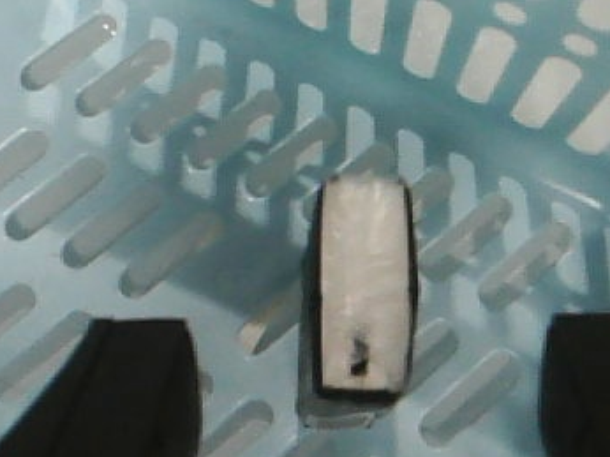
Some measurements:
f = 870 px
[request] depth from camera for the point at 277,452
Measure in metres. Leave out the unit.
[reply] 0.285
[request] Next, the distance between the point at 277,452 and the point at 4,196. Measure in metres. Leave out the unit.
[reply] 0.126
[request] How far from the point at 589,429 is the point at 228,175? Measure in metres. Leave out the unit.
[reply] 0.218
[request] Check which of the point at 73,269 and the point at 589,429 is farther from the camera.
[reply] point at 73,269
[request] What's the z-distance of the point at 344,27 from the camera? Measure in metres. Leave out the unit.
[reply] 0.273
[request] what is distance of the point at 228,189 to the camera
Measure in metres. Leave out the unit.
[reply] 0.301
